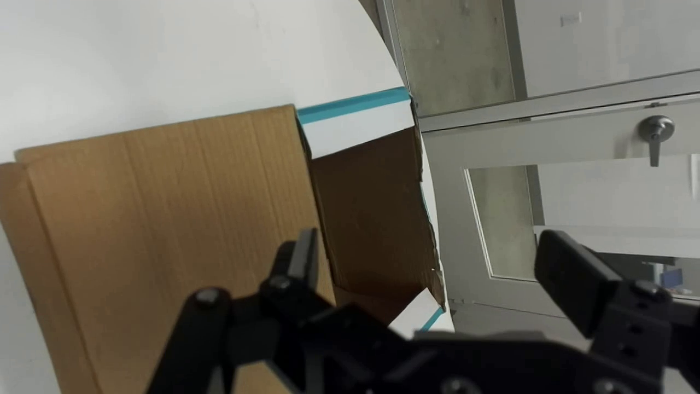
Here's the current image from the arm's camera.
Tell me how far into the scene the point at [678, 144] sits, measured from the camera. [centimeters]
approx. 128.6 cm
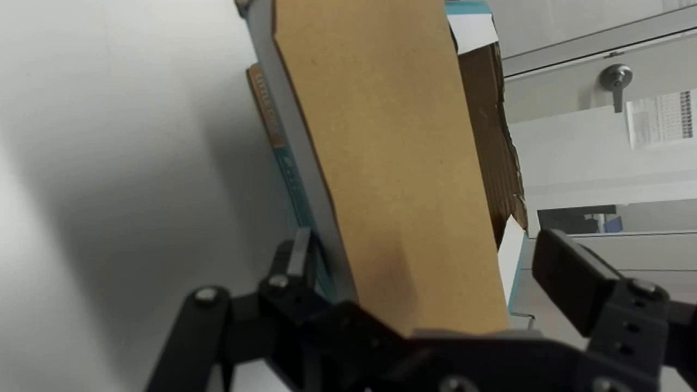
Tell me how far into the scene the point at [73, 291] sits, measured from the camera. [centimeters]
approx. 20.4 cm
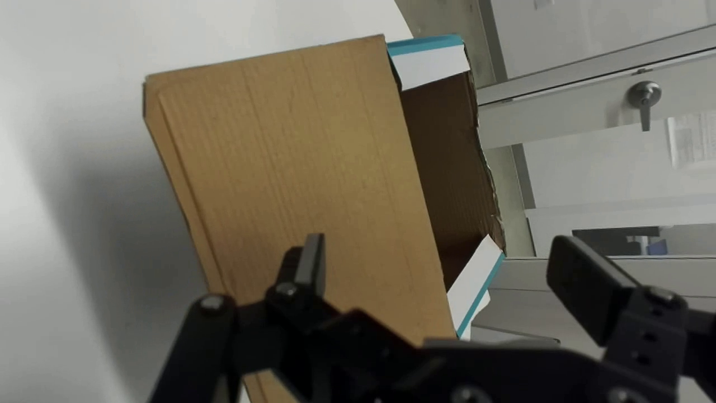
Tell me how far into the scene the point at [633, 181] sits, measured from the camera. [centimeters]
approx. 308.6 cm
